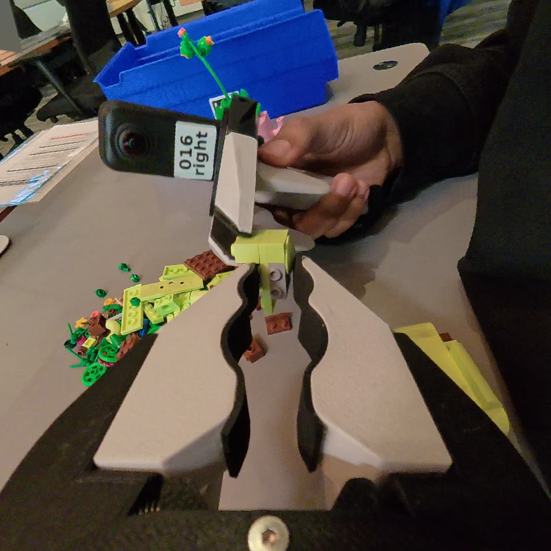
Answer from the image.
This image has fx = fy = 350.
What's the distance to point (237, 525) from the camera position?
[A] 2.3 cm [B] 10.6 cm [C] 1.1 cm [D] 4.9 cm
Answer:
[D] 4.9 cm
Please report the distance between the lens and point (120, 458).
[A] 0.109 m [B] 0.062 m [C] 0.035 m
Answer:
[B] 0.062 m
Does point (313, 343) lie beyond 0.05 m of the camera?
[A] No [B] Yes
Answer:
[B] Yes
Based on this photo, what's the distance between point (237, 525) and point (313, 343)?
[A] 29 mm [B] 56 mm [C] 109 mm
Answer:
[B] 56 mm
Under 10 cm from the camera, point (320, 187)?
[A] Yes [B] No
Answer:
[B] No
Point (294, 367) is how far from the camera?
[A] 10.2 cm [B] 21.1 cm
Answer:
[B] 21.1 cm
